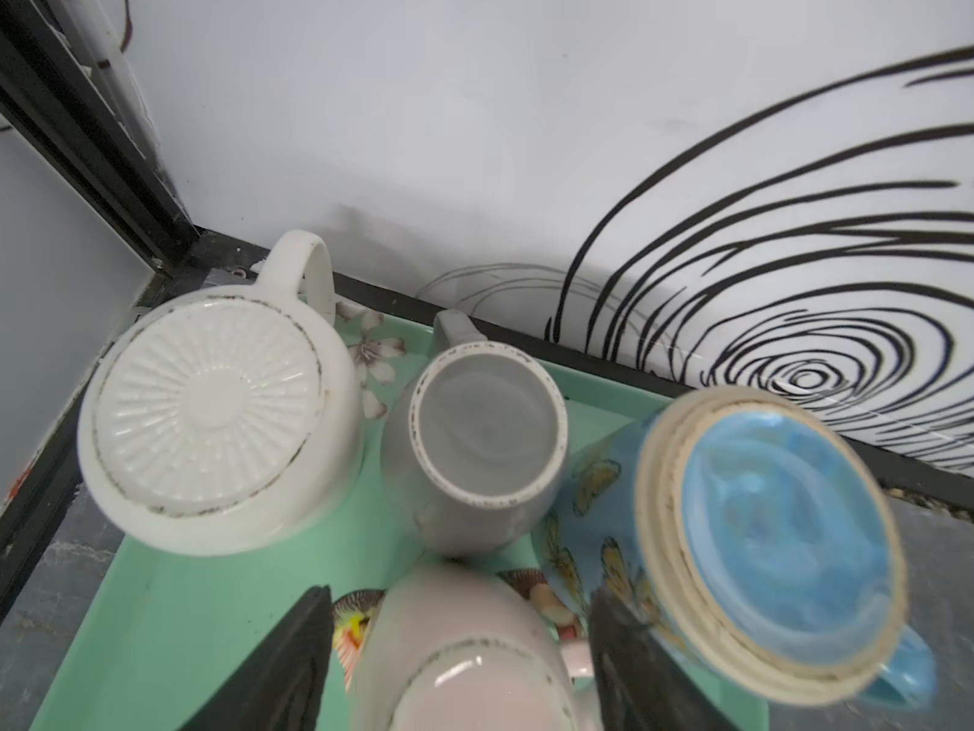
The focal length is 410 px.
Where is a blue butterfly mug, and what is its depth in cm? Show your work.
Position in the image: (721, 511)
Opposite edges: (708, 668), (819, 421)
Apparent span = √((819 - 708)² + (668 - 421)²) = 271 px
Actual span ≈ 7.9 cm
Distance = focal length · actual span / apparent span = 410 · 7.9 / 271 = 12.0 cm
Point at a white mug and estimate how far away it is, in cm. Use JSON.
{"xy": [222, 412], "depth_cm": 13.9}
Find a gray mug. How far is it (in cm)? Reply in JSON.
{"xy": [478, 427], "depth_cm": 13.3}
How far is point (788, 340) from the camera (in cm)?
23.6
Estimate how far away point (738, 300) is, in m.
0.223
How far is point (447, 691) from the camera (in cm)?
10.7
